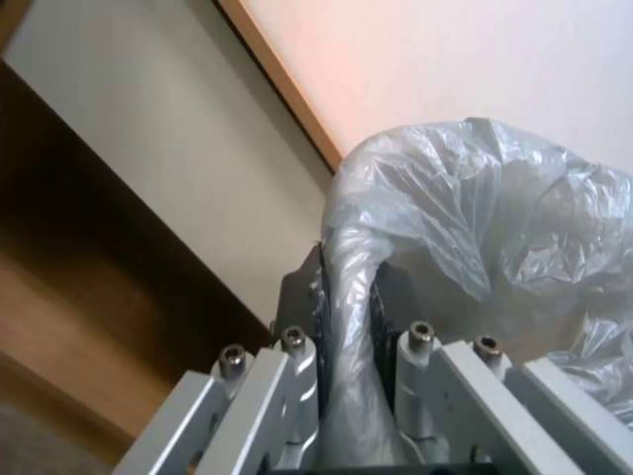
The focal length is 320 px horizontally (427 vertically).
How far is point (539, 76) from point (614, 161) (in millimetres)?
195

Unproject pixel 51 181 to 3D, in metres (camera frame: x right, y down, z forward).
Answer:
(-0.429, -0.074, 0.520)

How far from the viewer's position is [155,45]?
10.63 inches

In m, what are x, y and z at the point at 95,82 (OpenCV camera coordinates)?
(-0.187, -0.102, 0.272)

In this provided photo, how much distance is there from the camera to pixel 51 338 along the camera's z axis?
398 mm

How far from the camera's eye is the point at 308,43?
0.389 m

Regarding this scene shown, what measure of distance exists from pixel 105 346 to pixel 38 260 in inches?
4.84

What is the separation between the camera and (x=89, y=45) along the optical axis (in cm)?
26.3

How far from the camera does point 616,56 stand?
43.5 centimetres

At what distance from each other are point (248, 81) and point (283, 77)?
0.033 m

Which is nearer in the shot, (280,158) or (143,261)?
(280,158)

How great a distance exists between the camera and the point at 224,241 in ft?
1.110

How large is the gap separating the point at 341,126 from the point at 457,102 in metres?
0.160

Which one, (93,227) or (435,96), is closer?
(435,96)

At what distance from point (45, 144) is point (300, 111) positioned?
412 millimetres

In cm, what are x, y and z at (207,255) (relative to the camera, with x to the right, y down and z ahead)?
(-11.4, 1.1, 34.0)

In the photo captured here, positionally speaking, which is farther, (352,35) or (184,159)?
(352,35)

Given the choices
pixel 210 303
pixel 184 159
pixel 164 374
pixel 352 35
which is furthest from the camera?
pixel 210 303

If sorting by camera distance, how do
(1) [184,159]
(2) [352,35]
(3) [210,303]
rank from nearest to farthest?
(1) [184,159]
(2) [352,35]
(3) [210,303]

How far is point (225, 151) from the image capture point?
30.8 cm

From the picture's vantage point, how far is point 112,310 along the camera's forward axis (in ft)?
1.606

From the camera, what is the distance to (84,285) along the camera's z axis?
47.2cm

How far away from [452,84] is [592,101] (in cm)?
21.6
